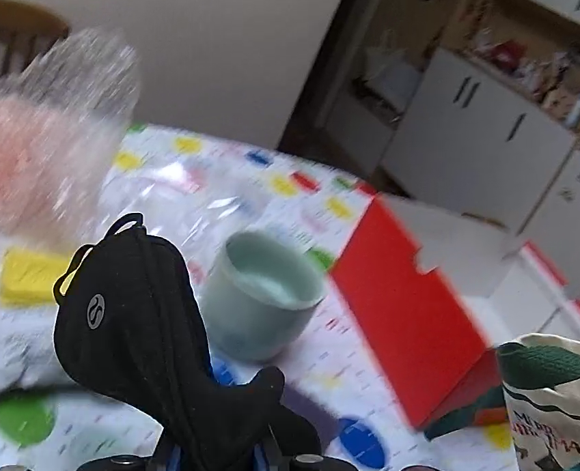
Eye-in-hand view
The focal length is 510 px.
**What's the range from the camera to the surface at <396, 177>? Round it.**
287 cm

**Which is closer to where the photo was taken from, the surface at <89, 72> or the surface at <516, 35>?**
the surface at <89, 72>

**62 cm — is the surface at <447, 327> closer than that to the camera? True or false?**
true

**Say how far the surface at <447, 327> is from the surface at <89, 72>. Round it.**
35 cm

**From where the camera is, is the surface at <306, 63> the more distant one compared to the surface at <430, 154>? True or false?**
false

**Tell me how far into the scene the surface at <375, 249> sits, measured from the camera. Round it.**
51 cm

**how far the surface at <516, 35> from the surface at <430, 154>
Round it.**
91 cm

